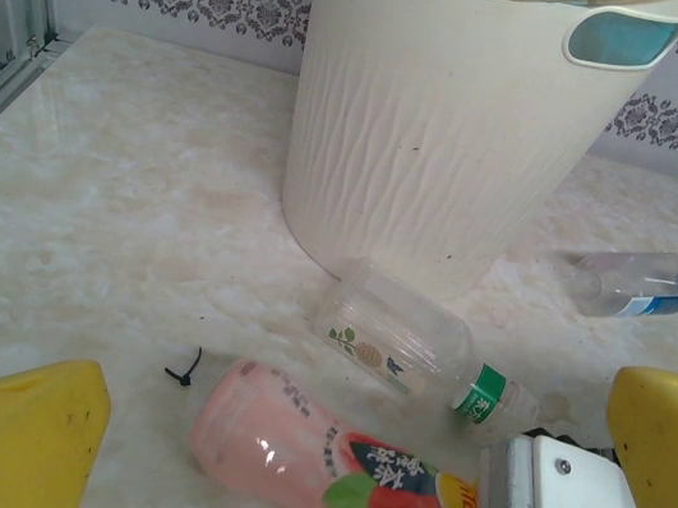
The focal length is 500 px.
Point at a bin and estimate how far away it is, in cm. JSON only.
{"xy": [460, 83], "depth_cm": 28.1}
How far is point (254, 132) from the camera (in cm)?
55.4
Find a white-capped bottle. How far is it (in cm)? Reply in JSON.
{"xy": [401, 336], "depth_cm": 33.9}
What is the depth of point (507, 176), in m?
0.318
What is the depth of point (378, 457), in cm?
26.1
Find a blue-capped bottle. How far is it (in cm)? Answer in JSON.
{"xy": [610, 283], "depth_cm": 45.9}
